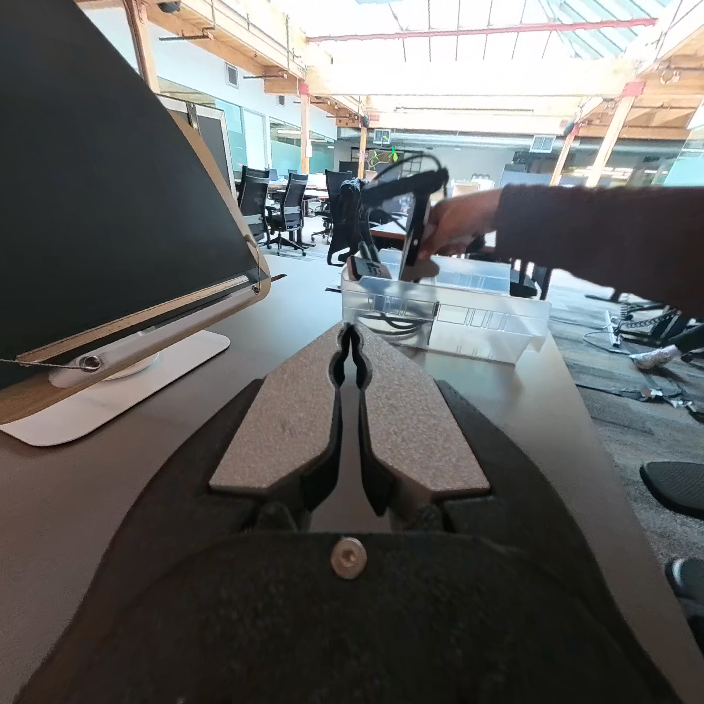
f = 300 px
Let me know whether the chair seat at (674, 487) is farther from the camera than 10 cm. Write 1 for yes and 0 for no. Answer: 1
For this image, is the camera closer to the dark monitor at (95, 190) or not, when compared with the switch at (365, 268)? Write 1 for yes and 0 for no. Answer: 1
Guess how far the surface at (22, 298) is from the lens. In centimeters, please. Answer: 18.7
how far behind the surface at (18, 566), depth-wise, is the surface at (699, 109), in centimeters? Answer: 415.6
The bin at (476, 327) is how far from the camera, in centimeters? Answer: 42.0
For this image, is the surface at (288, 214) less than 180 cm away from the camera? Write 1 for yes and 0 for no. Answer: 0
Which is further off, the surface at (616, 529) or the surface at (648, 287)? Answer: surface at (648, 287)
